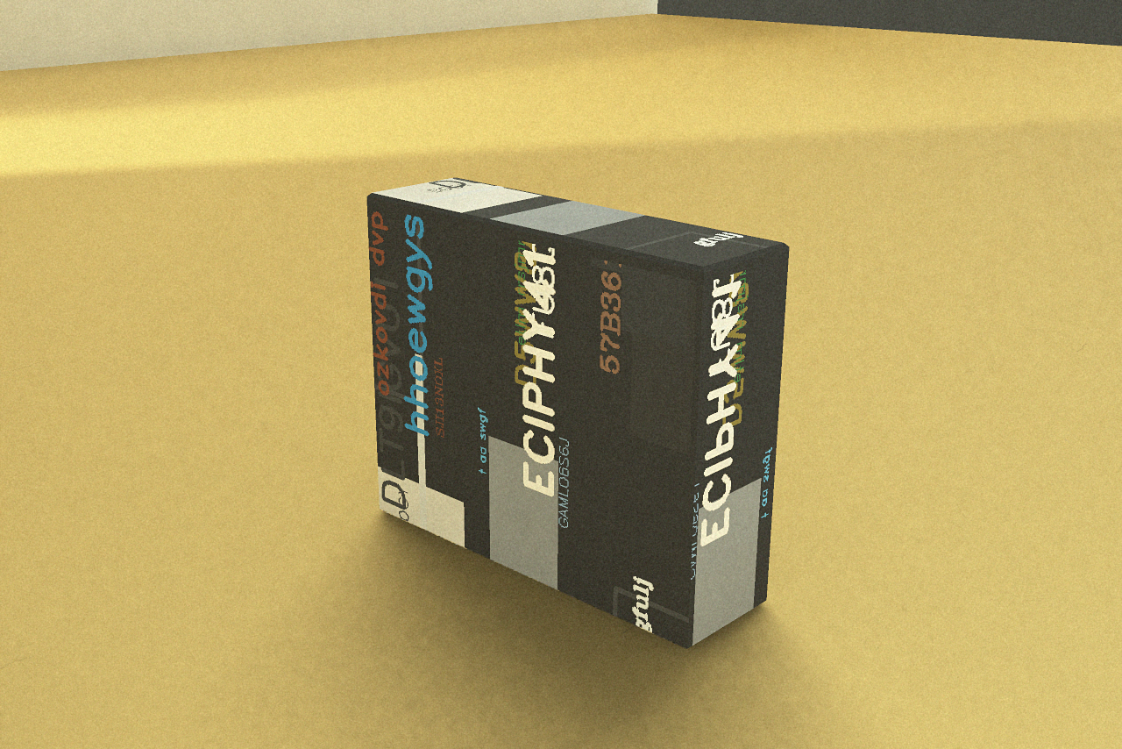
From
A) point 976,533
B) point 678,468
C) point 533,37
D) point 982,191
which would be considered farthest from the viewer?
point 533,37

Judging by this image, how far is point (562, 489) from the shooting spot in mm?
270

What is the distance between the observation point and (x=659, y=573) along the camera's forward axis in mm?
257

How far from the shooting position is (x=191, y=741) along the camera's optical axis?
229 millimetres

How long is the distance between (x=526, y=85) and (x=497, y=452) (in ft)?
2.679

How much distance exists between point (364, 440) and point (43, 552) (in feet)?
0.295

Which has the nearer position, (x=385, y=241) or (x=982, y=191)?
(x=385, y=241)

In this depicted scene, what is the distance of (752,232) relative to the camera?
0.588m

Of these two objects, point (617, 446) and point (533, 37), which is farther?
point (533, 37)

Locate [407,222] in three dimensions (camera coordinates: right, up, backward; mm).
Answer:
(-32, 32, -284)

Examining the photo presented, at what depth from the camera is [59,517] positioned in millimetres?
311

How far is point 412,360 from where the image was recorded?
11.56 inches

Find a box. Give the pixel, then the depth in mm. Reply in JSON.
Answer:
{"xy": [581, 395], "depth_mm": 260}

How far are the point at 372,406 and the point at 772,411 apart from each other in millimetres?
154

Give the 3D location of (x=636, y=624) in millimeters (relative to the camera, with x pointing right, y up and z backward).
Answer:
(15, -49, -265)

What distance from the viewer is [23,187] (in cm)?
67.0

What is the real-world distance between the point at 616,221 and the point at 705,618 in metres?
0.079

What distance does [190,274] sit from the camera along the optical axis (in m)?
0.516
